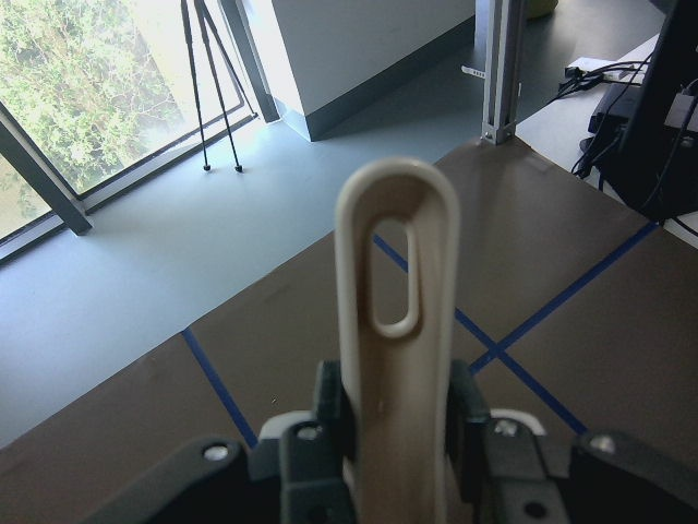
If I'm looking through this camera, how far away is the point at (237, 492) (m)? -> 0.10
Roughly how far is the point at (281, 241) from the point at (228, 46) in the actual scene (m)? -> 0.79
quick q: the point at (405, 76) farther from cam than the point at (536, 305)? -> yes
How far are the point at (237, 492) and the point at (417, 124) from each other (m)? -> 1.91
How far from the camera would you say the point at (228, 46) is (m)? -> 1.87
